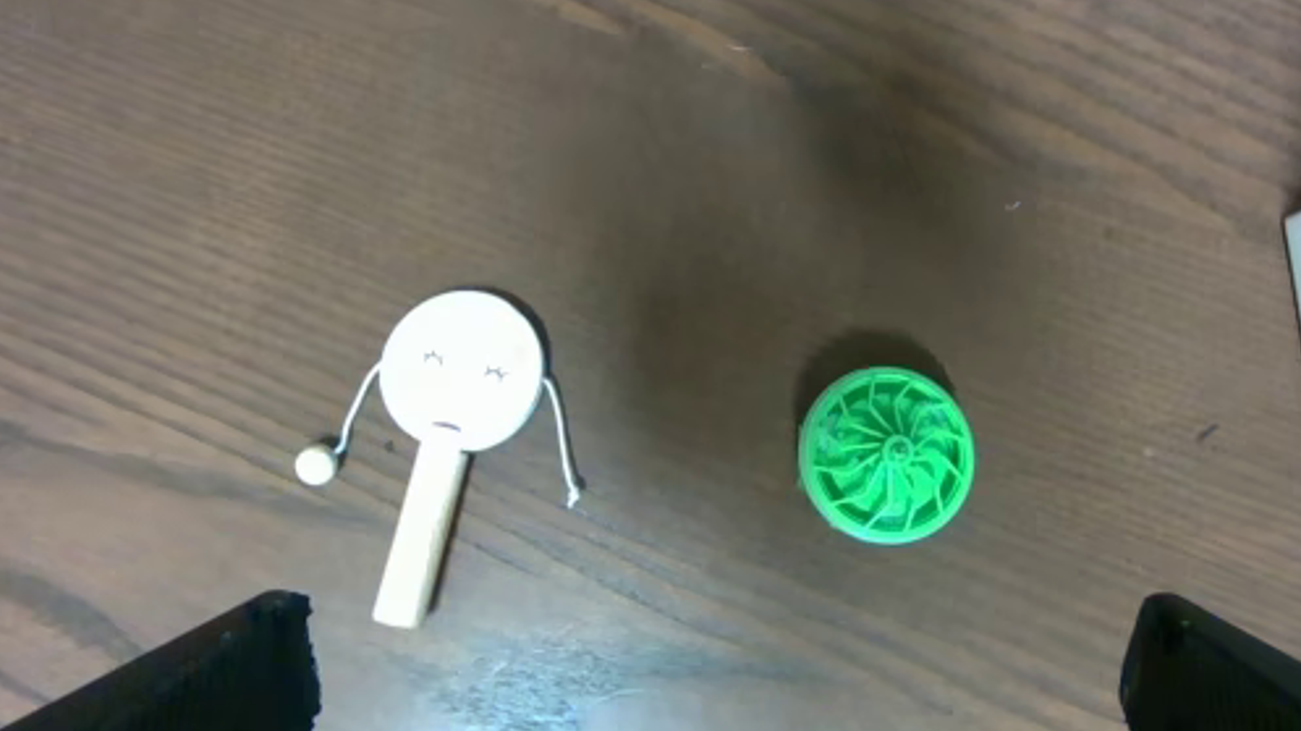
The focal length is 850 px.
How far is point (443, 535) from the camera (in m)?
0.26
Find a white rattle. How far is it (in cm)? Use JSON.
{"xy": [467, 378], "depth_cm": 26.4}
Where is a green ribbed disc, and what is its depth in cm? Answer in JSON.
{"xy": [886, 431], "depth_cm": 24.8}
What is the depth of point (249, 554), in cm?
26.2
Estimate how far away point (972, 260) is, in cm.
28.7
